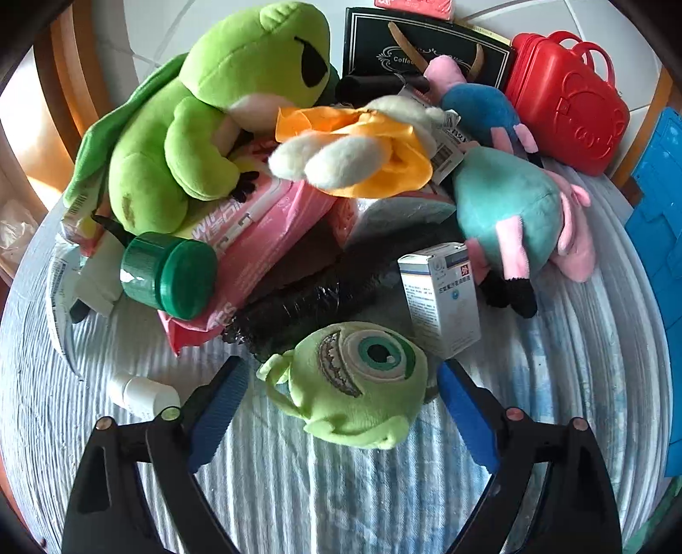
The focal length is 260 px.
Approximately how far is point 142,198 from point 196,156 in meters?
0.043

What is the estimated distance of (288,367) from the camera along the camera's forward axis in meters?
0.115

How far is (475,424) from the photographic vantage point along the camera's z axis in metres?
0.072

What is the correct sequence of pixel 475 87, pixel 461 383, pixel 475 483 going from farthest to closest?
pixel 475 87 > pixel 475 483 > pixel 461 383

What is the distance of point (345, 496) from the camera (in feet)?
0.379

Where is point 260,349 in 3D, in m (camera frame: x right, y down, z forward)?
(-0.042, 0.032, 0.130)

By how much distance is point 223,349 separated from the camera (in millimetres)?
157

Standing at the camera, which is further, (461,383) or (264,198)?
(264,198)

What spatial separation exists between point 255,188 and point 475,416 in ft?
0.531

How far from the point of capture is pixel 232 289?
13.0cm

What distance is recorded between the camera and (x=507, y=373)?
152mm

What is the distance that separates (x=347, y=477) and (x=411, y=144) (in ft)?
0.562

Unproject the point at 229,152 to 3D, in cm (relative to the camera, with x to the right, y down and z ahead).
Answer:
(-7.7, -9.4, 15.1)

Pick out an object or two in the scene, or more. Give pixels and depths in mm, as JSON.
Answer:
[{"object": "black crinkled bag", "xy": [307, 298], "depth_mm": 138}, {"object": "one-eyed green plush", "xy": [356, 384], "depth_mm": 100}, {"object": "green-capped bottle", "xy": [171, 275], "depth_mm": 99}, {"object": "small white bottle", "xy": [143, 396], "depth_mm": 111}, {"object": "white medicine box", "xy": [441, 298], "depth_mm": 131}, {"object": "pink wipes pack", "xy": [264, 230], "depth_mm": 135}]

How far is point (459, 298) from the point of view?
0.443 feet

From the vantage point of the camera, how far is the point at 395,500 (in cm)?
11.4

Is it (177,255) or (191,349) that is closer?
(177,255)

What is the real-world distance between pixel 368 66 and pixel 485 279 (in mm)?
379
